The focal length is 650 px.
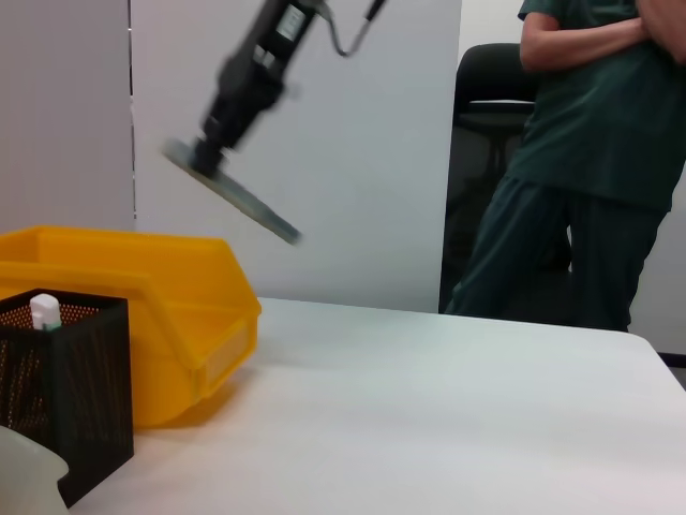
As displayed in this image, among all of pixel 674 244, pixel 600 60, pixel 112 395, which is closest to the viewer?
pixel 112 395

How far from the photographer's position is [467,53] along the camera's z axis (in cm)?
221.2

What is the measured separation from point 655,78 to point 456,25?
2.573 ft

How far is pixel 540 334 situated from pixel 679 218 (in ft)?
6.832

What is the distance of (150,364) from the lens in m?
0.457

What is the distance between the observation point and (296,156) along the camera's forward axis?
81.5 cm

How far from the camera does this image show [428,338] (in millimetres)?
696

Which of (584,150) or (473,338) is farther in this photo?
(584,150)

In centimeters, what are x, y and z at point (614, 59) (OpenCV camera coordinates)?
(58.0, -41.7, 137.0)

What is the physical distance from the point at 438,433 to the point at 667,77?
46.08 inches

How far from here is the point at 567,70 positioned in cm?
143.0

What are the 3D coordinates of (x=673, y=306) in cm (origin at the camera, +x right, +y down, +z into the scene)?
(132.3, 18.2, 258.1)

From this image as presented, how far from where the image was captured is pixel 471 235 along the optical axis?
7.764 ft

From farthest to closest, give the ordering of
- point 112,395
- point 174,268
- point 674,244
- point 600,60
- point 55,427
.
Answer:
point 674,244, point 600,60, point 174,268, point 112,395, point 55,427

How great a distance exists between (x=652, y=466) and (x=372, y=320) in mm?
355

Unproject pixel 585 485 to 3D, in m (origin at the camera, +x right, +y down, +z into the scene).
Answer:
(0.162, 0.146, 0.426)

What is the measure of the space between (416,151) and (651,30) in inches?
31.36

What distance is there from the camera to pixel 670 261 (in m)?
2.535

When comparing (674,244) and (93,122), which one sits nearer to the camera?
(93,122)

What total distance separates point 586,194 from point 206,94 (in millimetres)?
961

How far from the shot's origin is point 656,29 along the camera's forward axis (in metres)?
1.296

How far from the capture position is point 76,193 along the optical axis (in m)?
0.726

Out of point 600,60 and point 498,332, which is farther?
point 600,60
